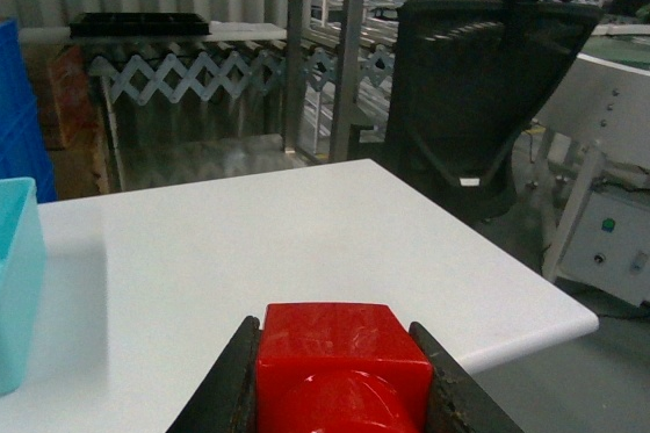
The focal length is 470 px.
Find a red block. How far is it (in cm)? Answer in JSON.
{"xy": [339, 401], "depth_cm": 7.3}
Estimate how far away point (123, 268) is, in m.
0.561
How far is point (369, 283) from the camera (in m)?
0.564
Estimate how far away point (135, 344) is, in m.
0.454
